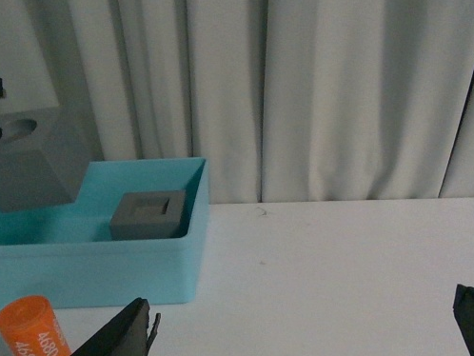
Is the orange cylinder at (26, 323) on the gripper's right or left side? Compared with the jaws, the orange cylinder at (26, 323) is off to the left.
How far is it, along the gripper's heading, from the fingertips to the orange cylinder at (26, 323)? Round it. The approach-axis offset between the TCP and the orange cylinder at (26, 323) is 0.17 m.
